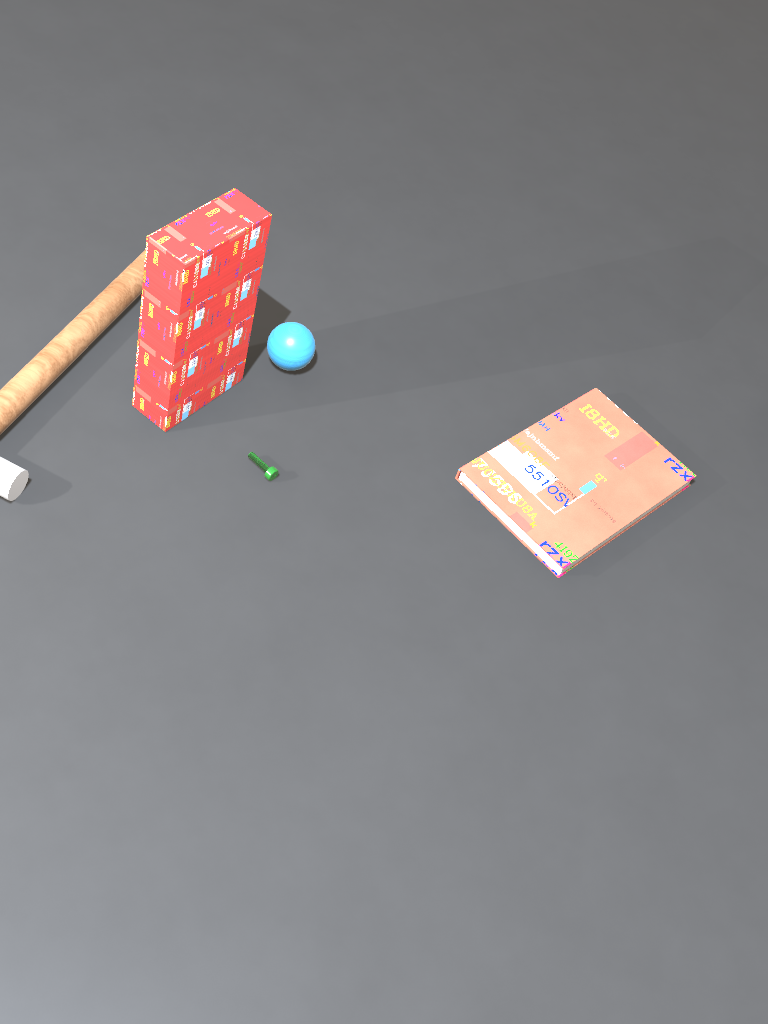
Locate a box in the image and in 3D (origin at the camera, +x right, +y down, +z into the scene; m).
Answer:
[198,306], at (-0.142, -0.157, 0.972)

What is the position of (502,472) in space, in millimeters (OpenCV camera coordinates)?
(102, -34, 1094)

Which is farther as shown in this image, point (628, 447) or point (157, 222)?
point (157, 222)

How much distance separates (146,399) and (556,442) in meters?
0.360

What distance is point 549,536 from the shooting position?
3.478 feet

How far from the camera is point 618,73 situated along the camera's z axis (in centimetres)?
157.2

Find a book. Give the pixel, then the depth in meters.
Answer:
(575, 480), 1.106 meters

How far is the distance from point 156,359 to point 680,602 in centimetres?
47.5

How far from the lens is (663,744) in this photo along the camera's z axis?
38.31 inches

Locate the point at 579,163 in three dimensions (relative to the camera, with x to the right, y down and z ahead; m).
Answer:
(0.221, -0.393, 1.433)

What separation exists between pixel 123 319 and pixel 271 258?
17.1 centimetres

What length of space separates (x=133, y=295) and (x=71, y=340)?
0.285 feet

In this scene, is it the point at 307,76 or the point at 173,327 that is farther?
the point at 307,76

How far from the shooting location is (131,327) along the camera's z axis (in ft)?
3.696

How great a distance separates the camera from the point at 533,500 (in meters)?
1.081

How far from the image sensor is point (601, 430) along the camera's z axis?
3.780ft

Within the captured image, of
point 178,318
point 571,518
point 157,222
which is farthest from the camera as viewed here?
point 157,222

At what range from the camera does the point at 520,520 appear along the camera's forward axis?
106.4cm

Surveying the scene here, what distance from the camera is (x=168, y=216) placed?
4.032 ft
